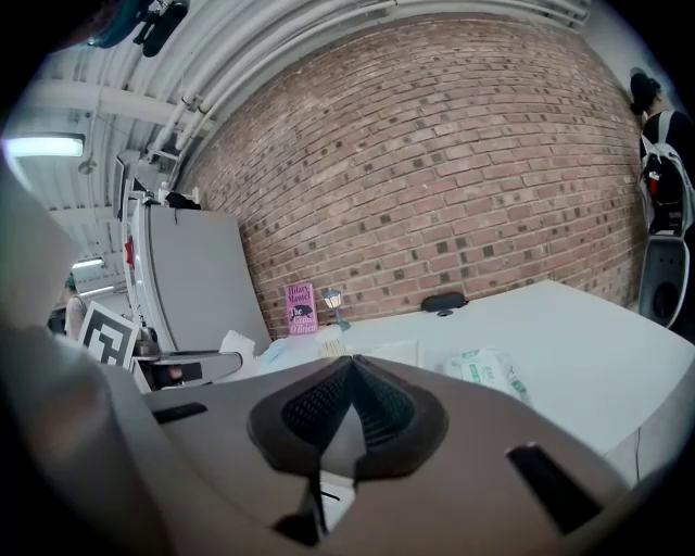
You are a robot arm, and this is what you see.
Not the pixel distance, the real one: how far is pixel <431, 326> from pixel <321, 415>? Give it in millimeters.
approximately 512 mm
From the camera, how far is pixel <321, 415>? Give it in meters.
approximately 0.071 m
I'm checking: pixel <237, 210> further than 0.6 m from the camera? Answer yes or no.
yes
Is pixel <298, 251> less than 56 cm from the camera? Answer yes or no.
no
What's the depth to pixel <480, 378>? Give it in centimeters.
approximately 18.5 cm
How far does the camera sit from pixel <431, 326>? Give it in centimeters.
approximately 49.2 cm
